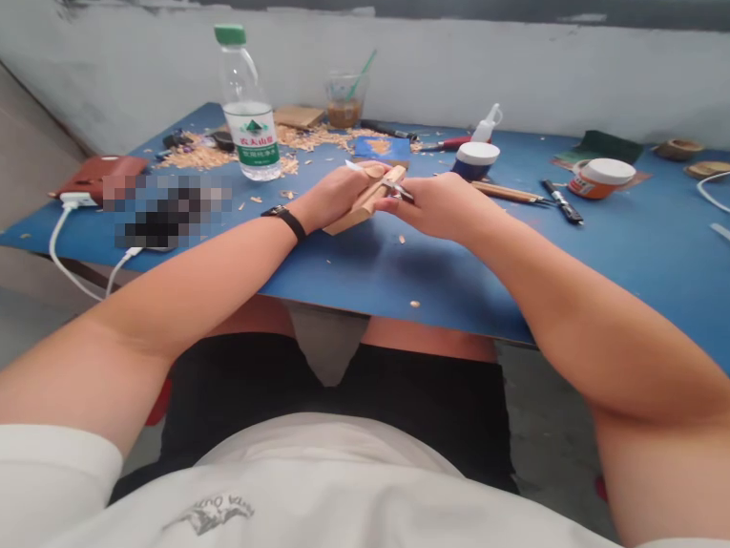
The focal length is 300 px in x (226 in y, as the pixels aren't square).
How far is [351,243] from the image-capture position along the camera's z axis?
387 millimetres

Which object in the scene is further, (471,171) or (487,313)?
(471,171)

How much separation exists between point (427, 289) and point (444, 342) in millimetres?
121

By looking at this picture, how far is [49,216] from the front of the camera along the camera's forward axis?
37.9cm

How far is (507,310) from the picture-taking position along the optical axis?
33.4 centimetres

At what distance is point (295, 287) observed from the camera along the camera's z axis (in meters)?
0.335

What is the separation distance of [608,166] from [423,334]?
0.437 m

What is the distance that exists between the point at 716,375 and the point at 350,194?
354 mm

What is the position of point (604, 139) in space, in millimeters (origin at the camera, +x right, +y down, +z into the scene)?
(433, -326, 573)

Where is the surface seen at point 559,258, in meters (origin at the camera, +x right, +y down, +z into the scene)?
(0.167, -0.018, 0.272)

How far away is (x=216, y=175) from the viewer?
479mm

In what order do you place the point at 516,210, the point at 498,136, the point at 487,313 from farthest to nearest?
the point at 498,136 → the point at 516,210 → the point at 487,313

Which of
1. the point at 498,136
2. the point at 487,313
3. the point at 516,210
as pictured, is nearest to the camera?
the point at 487,313

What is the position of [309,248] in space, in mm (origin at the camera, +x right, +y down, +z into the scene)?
(-72, -44, 376)

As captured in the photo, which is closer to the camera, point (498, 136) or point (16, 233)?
point (16, 233)

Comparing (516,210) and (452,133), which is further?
(452,133)

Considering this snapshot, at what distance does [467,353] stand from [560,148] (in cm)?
56.4

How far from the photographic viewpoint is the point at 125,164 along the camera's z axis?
0.445 m

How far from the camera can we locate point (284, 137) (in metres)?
0.579

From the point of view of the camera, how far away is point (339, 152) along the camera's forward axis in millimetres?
547

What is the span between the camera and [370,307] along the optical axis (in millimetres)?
329

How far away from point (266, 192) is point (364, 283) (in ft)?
0.860

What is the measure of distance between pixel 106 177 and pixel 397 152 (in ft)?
1.635
